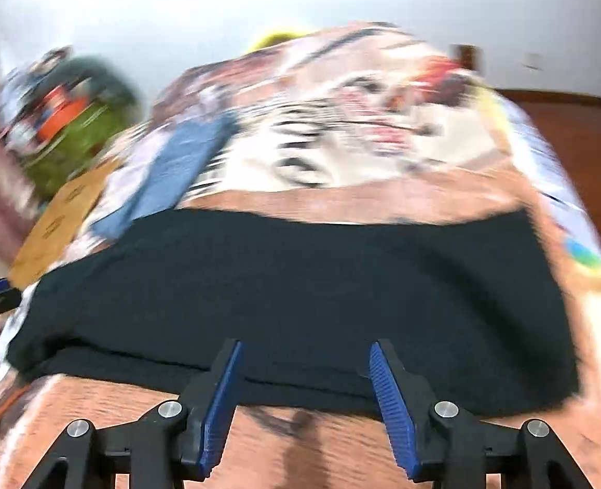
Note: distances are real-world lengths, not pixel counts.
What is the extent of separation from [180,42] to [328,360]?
1.688m

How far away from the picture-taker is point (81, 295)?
0.989ft

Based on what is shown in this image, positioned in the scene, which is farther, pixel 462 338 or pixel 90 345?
pixel 90 345

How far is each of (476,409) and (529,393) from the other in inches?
1.56

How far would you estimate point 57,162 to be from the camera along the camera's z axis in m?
1.324

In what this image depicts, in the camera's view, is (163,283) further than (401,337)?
Yes

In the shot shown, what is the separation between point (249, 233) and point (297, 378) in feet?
0.539

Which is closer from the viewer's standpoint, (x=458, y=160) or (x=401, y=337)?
(x=401, y=337)

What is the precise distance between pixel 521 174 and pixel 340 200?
211mm

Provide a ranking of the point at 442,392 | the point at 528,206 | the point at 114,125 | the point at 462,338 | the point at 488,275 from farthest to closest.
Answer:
the point at 114,125 → the point at 528,206 → the point at 488,275 → the point at 462,338 → the point at 442,392

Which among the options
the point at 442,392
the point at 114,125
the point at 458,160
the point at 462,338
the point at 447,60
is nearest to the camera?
the point at 442,392

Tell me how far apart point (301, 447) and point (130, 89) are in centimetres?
186.6

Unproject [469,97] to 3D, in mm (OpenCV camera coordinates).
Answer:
(232, -209, 369)

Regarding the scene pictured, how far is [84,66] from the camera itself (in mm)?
1192

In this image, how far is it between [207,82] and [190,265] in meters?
0.633

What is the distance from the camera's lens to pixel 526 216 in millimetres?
243

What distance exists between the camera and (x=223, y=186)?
399 mm

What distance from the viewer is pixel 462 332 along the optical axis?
0.196m

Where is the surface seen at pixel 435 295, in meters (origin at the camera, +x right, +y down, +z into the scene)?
(0.102, 0.037, 0.227)

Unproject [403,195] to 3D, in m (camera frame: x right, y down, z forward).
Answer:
(0.108, -0.053, 0.324)

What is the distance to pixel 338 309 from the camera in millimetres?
228

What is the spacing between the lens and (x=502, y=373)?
167mm

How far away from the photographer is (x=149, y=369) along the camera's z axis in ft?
0.642
